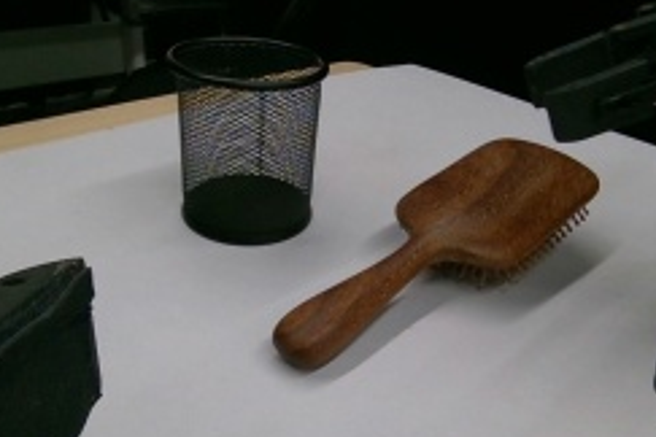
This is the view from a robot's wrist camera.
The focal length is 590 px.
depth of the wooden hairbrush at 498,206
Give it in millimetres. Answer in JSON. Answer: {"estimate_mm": 332}
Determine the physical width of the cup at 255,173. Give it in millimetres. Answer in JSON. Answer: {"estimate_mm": 74}
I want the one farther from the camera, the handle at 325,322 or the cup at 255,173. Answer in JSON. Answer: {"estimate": "cup"}
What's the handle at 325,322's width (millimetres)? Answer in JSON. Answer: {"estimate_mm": 24}
